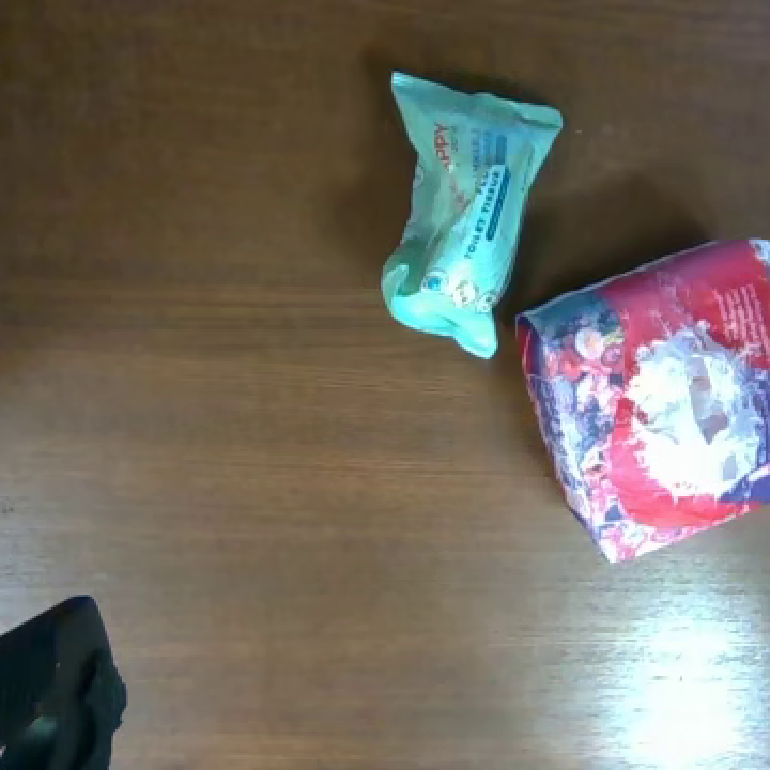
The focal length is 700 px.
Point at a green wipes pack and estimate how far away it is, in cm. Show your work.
Position in the image: (480, 135)
Endpoints: (424, 329), (478, 94)
Size in pixels = √((478 - 424)² + (329 - 94)²) = 241 px
Actual size ≈ 11.3 cm
Distance = focal length × actual size / size in pixels = 700 × 11.3 / 241 = 32.8 cm
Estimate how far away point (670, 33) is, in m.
0.354
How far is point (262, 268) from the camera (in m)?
0.349
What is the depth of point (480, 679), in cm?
40.5
